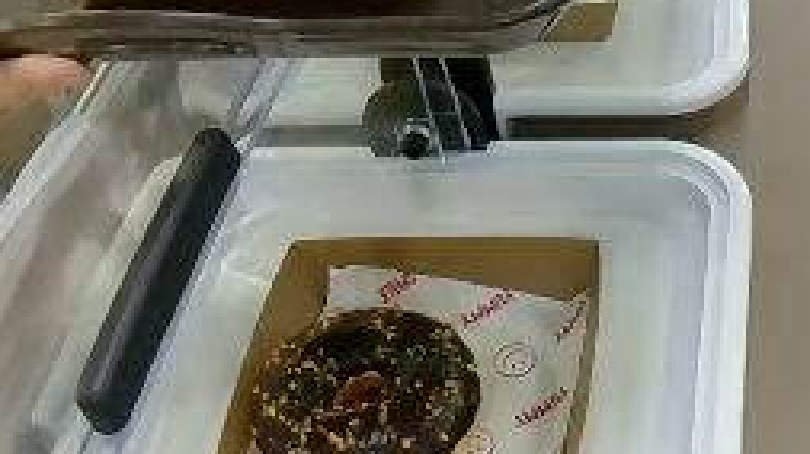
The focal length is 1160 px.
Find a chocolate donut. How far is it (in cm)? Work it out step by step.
Pixel: (363, 401)
Endpoints: (254, 404), (478, 404)
Size in pixels = 478 - 254 = 224 px
Physical size ≈ 9.0 cm
Depth = focal length * physical size / size in pixels = 1160 * 9.0 / 224 = 46.6 cm
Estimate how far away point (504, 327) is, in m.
0.498
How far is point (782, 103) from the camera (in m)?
0.589
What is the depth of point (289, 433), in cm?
43.5
